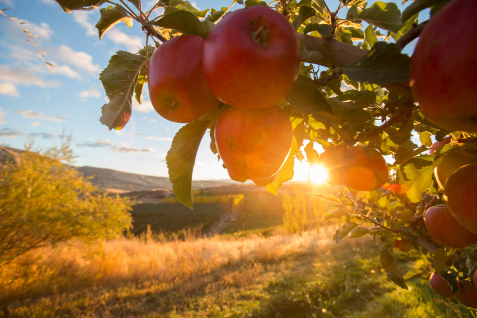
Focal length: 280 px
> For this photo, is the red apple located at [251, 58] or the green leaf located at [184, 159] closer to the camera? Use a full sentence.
Comparing the red apple located at [251, 58] with the green leaf located at [184, 159], the nearer to the camera is the red apple.
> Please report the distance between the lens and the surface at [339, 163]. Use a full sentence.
The estimated depth of the surface at [339, 163] from the camera is 0.339 metres.
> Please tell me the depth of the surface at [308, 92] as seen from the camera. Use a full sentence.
The surface at [308, 92] lies at roughly 0.231 metres from the camera.
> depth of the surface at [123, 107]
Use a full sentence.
Looking through the camera, the surface at [123, 107] is about 0.291 metres away.
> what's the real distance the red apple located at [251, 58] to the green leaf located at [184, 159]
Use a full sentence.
Going straight from the red apple located at [251, 58] to the green leaf located at [184, 159] covers 0.124 metres.
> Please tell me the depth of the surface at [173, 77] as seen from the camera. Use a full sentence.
Along the camera's viewing axis, the surface at [173, 77] is 0.237 metres out.
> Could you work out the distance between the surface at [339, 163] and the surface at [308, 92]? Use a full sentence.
Measured in 3D, the distance from the surface at [339, 163] to the surface at [308, 92] is 0.139 metres.
